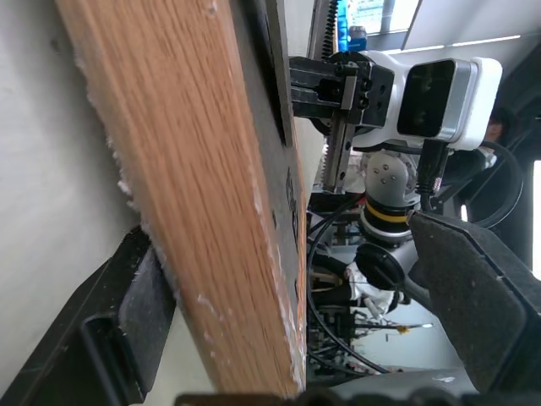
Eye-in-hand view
Prompt: Please estimate how far the spot at pixel (176, 120) lies from the spot at pixel (86, 288). In cm, please.
Response: 3.8

Prompt: Straight-line distance, the spot at pixel (215, 288) to the spot at pixel (248, 213) in cm?
Response: 2.0

Prompt: Along the viewing direction, how far away is the spot at pixel (478, 74) in cm?
Response: 19.0

